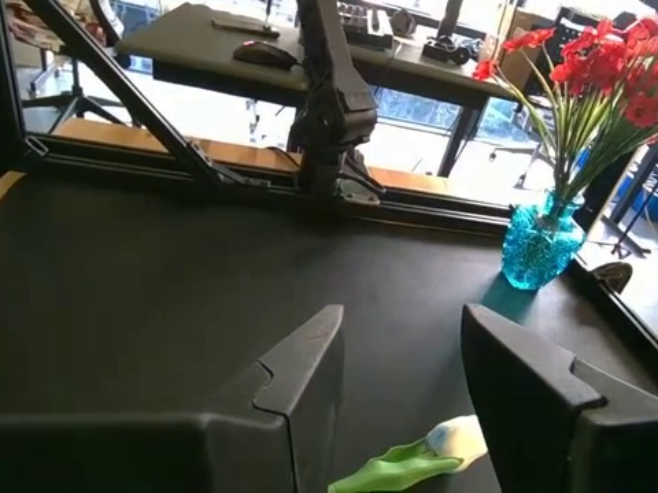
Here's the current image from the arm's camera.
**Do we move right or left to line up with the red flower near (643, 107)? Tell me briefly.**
The red flower near (643, 107) is positioned to the gripper's right.

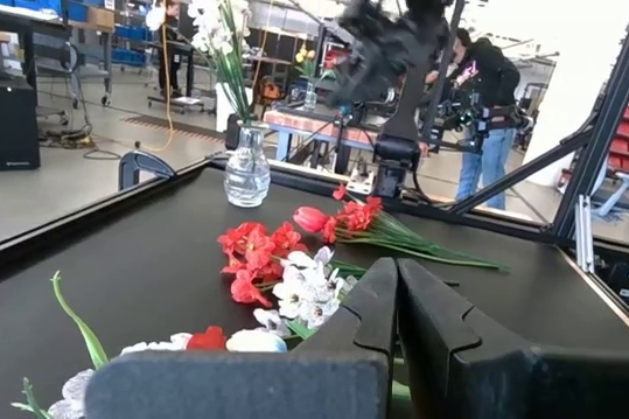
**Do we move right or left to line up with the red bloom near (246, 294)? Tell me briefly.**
The red bloom near (246, 294) is positioned to the gripper's left.

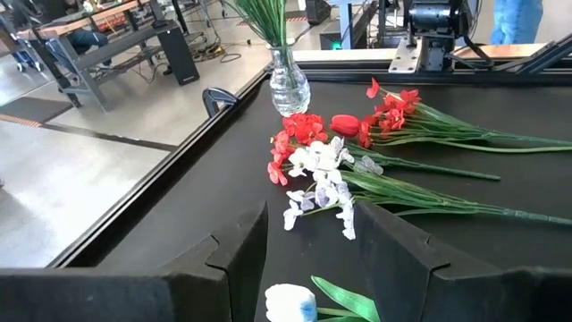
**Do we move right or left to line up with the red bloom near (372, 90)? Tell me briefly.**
The red bloom near (372, 90) is positioned to the gripper's right.

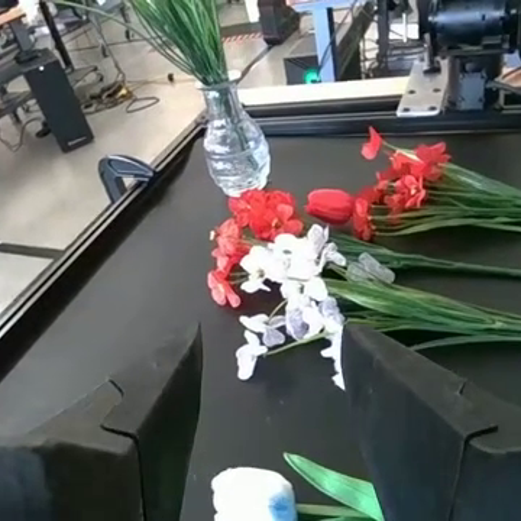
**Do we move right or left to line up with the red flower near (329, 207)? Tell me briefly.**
The red flower near (329, 207) is positioned to the gripper's right.

